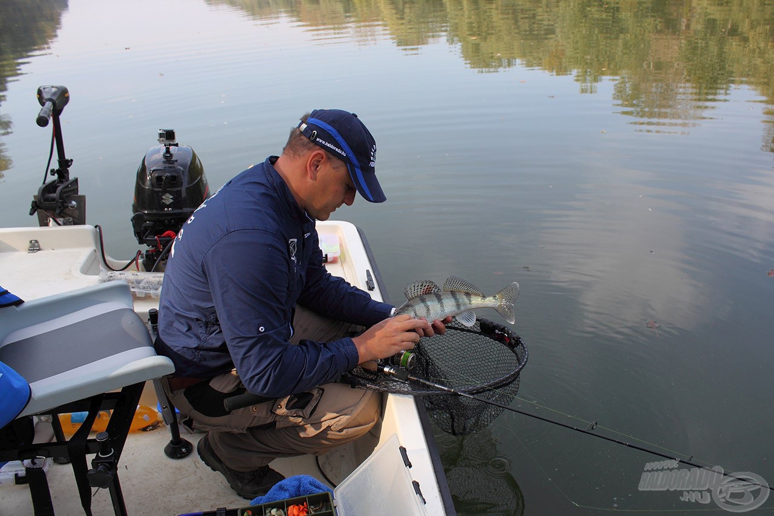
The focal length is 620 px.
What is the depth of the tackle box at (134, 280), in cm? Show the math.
Opposite edges: (99, 281), (161, 285)
Actual size ≈ 33.5 cm
Apparent size = √((161 − 99)² + (285 − 281)²) = 62 px
Depth = focal length × actual size / apparent size = 620 × 33.5 / 62 = 335.0 cm
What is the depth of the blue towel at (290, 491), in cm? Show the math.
Opposite edges: (250, 502), (332, 489)
Actual size ≈ 29.2 cm
Apparent size = √((332 − 250)² + (502 − 489)²) = 83 px
Depth = focal length × actual size / apparent size = 620 × 29.2 / 83 = 218.1 cm
